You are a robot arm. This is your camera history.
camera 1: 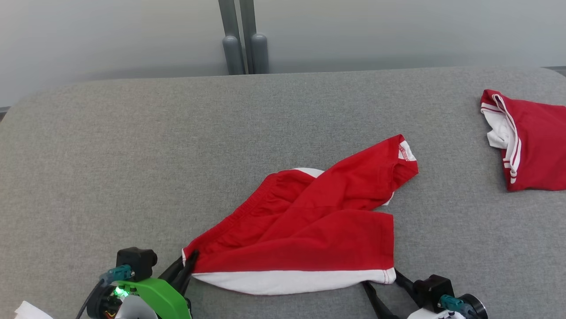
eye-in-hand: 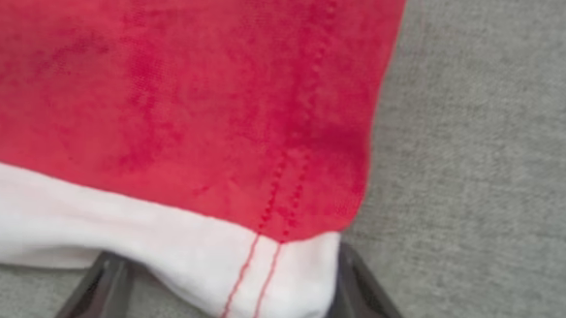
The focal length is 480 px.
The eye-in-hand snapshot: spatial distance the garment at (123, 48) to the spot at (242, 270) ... 0.054 meters.
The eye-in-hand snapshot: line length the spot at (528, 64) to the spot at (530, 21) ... 0.015 meters.
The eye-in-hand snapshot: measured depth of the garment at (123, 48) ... 0.103 meters.
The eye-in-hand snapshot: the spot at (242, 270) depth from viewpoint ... 0.091 meters.
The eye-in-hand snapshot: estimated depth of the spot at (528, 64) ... 0.124 meters.
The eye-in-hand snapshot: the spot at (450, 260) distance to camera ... 0.097 meters.
